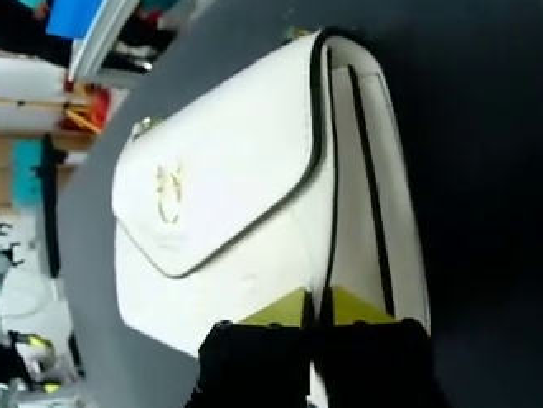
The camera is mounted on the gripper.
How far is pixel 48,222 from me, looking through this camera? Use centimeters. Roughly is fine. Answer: 144 cm
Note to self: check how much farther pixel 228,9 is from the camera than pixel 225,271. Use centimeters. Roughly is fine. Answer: 8 cm
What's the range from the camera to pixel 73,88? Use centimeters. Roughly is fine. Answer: 320 cm
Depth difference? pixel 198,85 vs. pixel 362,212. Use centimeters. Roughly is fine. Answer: 15 cm
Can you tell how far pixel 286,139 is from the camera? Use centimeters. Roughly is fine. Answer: 11 cm
